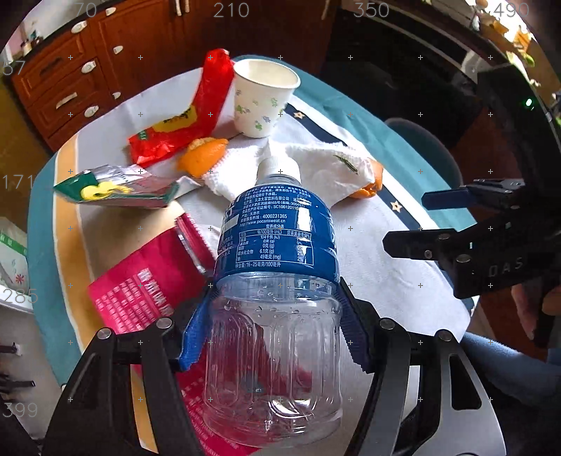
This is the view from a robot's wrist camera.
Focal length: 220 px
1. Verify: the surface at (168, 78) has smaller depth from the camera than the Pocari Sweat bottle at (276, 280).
No
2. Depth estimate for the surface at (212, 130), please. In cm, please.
23 centimeters
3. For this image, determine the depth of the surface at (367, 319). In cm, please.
8 centimeters
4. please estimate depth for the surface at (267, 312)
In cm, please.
8 centimeters
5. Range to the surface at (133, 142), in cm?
22 centimeters
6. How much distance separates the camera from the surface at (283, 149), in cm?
23 centimeters
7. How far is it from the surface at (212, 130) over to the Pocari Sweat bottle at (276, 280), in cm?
21 centimeters
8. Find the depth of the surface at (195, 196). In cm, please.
20 centimeters
